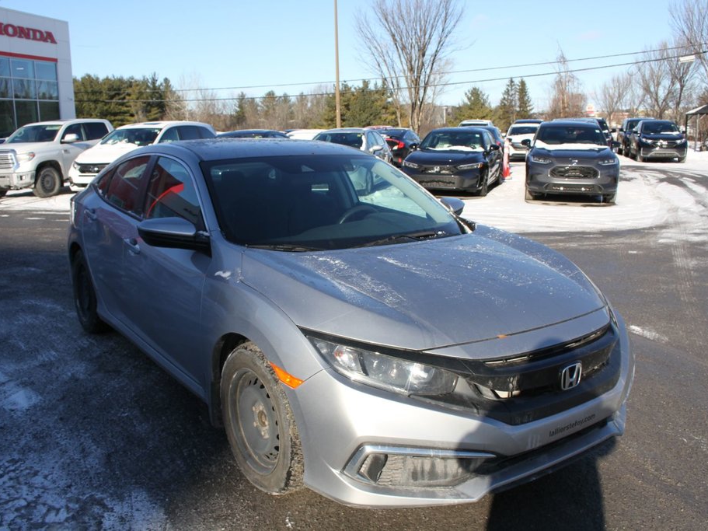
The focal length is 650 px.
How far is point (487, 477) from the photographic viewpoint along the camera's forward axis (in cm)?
256

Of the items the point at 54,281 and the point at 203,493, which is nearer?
the point at 203,493

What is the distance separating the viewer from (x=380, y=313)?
269cm

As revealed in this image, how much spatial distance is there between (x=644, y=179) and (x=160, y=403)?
19.1 meters

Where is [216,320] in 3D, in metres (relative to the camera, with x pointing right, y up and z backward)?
(-0.67, -0.27, -3.20)

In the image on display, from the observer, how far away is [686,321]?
581 centimetres

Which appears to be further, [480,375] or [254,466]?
[254,466]

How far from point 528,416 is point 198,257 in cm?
187

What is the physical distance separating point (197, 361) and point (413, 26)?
116 ft

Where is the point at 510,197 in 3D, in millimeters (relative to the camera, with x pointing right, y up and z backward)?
(3742, 1612, -15574)

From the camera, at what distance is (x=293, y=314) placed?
2757 mm

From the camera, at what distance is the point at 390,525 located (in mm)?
2837

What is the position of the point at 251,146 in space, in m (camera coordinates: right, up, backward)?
(-0.68, 0.79, -4.34)

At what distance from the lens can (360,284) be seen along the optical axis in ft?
9.66

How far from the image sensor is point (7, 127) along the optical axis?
1351 inches

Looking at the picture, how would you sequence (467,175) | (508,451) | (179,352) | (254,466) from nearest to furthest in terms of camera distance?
1. (508,451)
2. (254,466)
3. (179,352)
4. (467,175)

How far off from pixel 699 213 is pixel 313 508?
1248 cm

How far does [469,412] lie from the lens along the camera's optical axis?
2507mm

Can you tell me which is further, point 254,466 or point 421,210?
point 421,210

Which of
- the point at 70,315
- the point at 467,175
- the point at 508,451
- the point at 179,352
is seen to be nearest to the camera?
the point at 508,451

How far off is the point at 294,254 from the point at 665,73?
192 ft

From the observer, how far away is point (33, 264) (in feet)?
27.0

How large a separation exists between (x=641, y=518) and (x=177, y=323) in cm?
249
